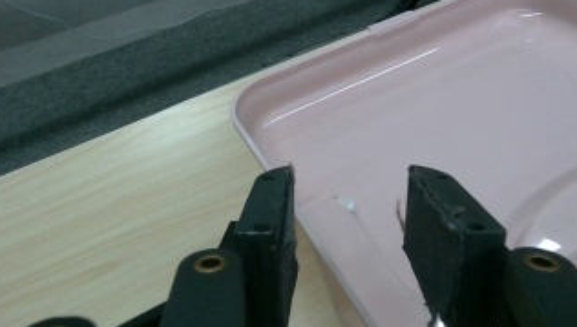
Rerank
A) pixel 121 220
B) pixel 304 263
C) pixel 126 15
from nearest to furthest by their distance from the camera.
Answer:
pixel 304 263 → pixel 121 220 → pixel 126 15

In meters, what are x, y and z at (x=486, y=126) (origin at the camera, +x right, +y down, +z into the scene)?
(0.150, -0.028, 0.287)

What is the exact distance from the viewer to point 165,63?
4.375 ft

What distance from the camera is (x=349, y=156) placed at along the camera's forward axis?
0.286 meters

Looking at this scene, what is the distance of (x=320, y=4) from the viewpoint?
1449 mm

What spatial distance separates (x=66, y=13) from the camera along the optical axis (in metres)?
1.552

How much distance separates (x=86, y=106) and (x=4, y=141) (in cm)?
23.7

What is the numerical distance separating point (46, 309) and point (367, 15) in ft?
4.477

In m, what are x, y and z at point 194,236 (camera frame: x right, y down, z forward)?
(-0.061, 0.048, 0.266)

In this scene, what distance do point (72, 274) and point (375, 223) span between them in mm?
195

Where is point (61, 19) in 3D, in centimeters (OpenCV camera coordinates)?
(-83.5, -53.3, 153.4)

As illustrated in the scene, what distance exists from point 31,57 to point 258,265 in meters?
1.638

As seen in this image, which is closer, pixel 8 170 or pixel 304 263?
pixel 304 263

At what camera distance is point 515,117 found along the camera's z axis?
0.289 m

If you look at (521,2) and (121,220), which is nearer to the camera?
(121,220)

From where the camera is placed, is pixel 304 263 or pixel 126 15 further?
pixel 126 15

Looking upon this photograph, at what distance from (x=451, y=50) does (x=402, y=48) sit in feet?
0.154

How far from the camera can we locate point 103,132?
1182 mm

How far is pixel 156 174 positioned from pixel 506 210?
0.245 m

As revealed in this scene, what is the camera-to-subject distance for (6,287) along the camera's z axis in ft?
0.848

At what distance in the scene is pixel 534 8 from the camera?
0.343 metres

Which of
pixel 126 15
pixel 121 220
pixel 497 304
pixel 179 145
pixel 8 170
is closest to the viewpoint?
pixel 497 304

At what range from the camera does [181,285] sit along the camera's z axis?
6.3 cm
